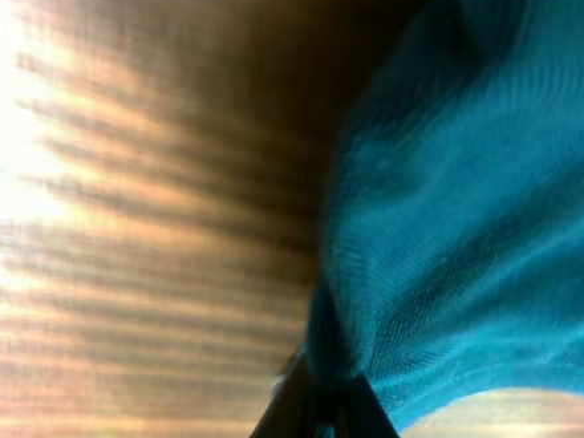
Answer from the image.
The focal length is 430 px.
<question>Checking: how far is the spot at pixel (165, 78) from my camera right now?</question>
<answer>Looks like 6.2 cm.</answer>
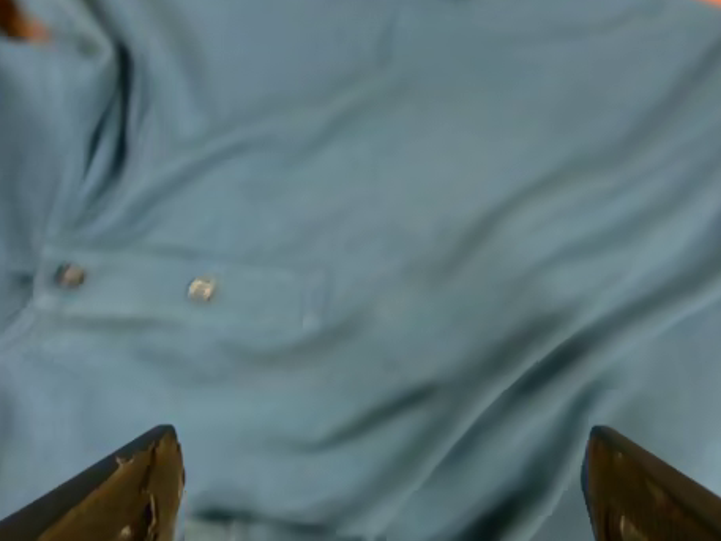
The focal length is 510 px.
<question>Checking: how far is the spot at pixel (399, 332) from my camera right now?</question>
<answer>Looks like 31.1 cm.</answer>
